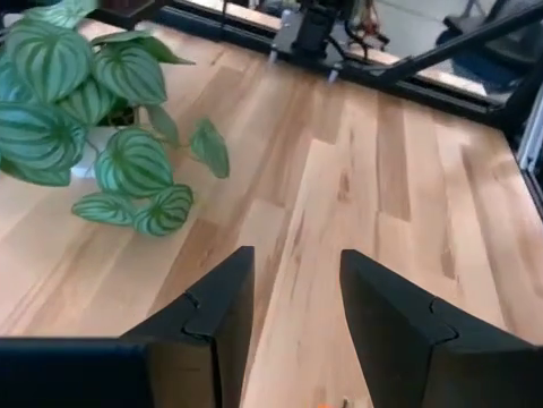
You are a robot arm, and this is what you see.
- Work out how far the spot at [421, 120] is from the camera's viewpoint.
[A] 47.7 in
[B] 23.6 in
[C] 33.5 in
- [B] 23.6 in
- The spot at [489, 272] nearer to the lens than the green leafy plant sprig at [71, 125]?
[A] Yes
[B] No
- [B] No
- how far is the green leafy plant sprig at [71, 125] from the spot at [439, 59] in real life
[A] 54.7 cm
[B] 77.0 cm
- [A] 54.7 cm
